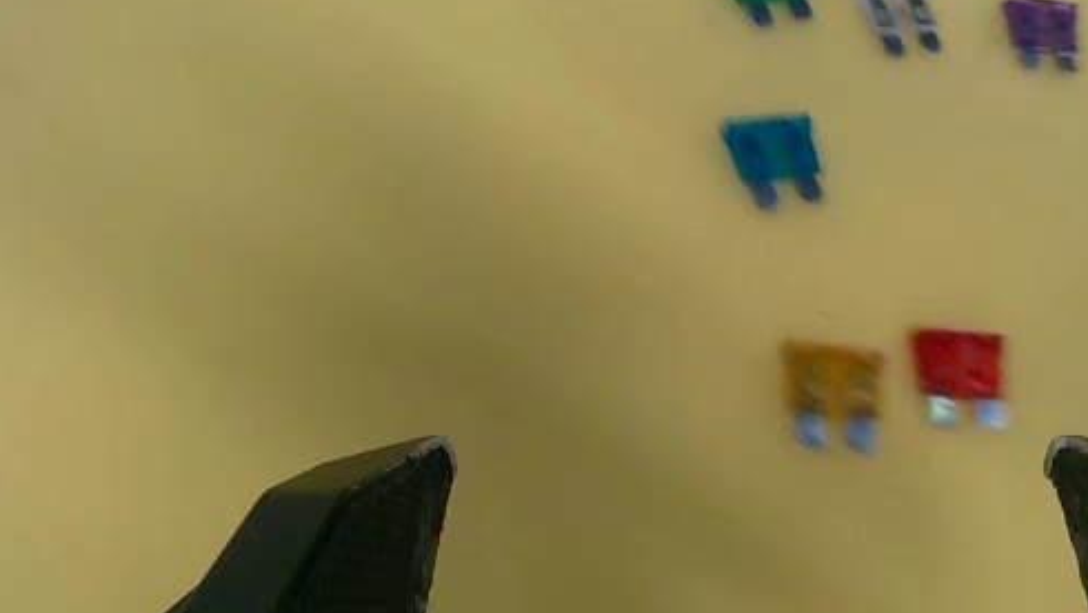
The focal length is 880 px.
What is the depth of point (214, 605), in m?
0.063
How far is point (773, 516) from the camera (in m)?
0.144
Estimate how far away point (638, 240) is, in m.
0.162
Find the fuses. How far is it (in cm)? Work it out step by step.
Position in the image: (798, 149)
Endpoints: (766, 118), (779, 201)
Apparent size = √((779 − 766)² + (201 − 118)²) = 84 px
Actual size ≈ 1.8 cm
Distance = focal length × actual size / apparent size = 880 × 1.8 / 84 = 18.9 cm
